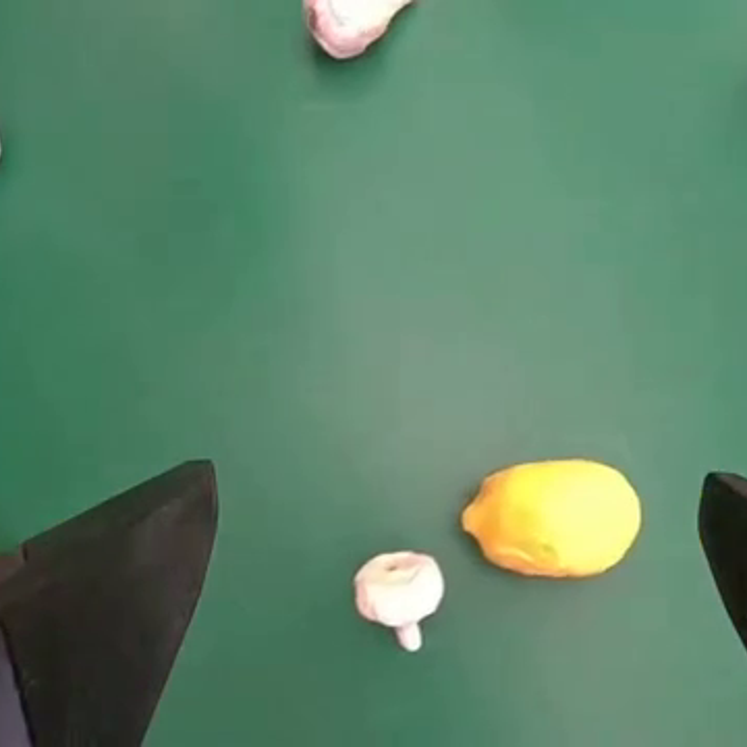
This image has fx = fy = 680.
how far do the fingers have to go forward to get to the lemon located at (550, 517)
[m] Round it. 0.13
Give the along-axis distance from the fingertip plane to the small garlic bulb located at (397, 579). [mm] 126
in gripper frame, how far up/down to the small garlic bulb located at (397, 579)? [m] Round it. 0.11 down
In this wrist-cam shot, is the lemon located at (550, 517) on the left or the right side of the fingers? right
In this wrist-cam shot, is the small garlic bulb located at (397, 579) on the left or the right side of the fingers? left
